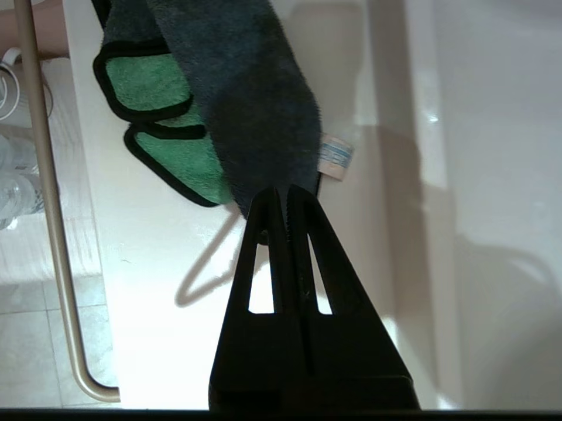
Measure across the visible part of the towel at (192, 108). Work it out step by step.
True span: about 14.1 cm
Endpoints: (110, 108), (318, 108)
Span in the image = 318 - 110 = 208 px
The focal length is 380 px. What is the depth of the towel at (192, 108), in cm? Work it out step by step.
Distance from the camera = focal length * true span / span in the image = 380 * 14.1 / 208 = 25.8 cm
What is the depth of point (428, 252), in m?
0.231
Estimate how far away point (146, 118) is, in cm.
25.7
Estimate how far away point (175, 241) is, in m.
0.291
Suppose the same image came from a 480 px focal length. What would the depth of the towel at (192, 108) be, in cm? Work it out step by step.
Distance from the camera = focal length * true span / span in the image = 480 * 14.1 / 208 = 32.5 cm
